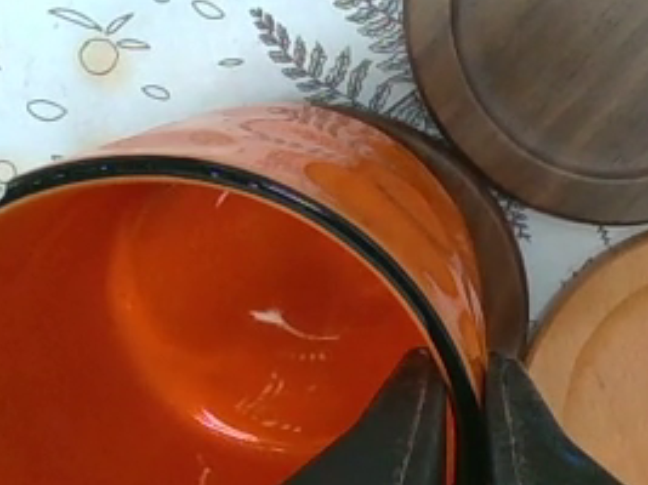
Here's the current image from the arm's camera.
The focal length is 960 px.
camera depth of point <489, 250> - 20.6 centimetres
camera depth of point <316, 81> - 21.1 centimetres
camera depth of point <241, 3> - 21.0 centimetres
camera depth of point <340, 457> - 9.9 centimetres
